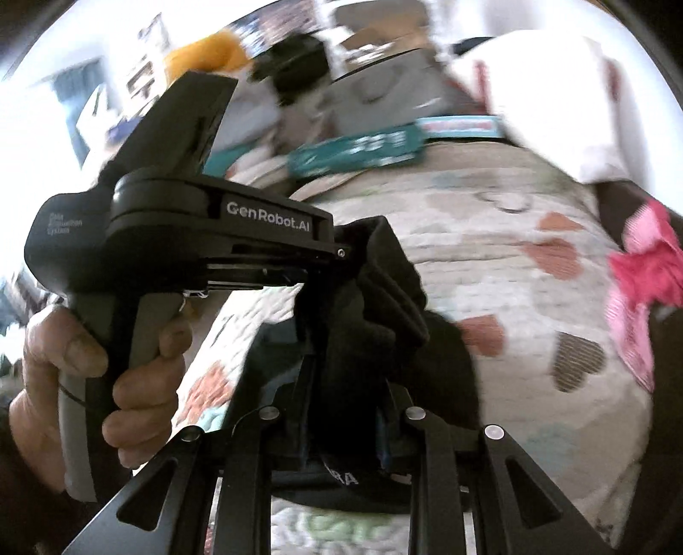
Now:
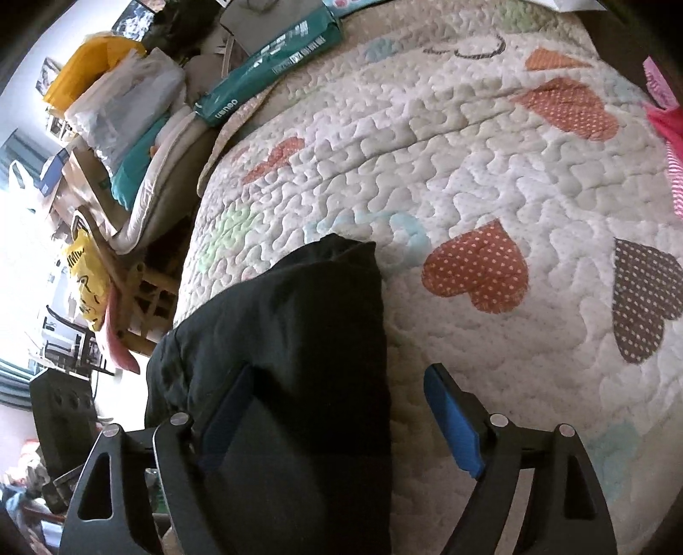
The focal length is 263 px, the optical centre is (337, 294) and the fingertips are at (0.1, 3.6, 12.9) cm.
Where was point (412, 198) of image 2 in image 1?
[449, 292]
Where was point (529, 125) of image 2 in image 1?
[526, 266]
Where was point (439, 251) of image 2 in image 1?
[458, 323]
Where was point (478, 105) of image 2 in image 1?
[500, 247]
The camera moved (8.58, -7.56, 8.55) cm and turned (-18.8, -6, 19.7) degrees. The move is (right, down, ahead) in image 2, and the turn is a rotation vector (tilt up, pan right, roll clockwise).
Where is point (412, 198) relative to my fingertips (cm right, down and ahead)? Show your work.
In image 1: (449, 292)
Lens distortion: too large to triangulate
Depth by eye ≈ 17.1 cm
Right of the camera ≈ 5.2 cm
Down from the camera ≈ -6.8 cm
From the fingertips = (right, down, depth) - fingertips = (5.2, -6.8, 17.1) - (0.1, 3.6, 12.9) = (5.1, -10.4, 4.2) cm
Between the fingers? no
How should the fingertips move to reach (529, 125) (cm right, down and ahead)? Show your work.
In image 1: (526, 266)
Lens distortion: too large to triangulate
Depth by eye ≈ 12.7 cm
Right of the camera ≈ 14.4 cm
Down from the camera ≈ -12.8 cm
From the fingertips = (right, down, depth) - fingertips = (14.4, -12.8, 12.7) - (0.1, 3.6, 12.9) = (14.3, -16.4, -0.2) cm
Between the fingers? no
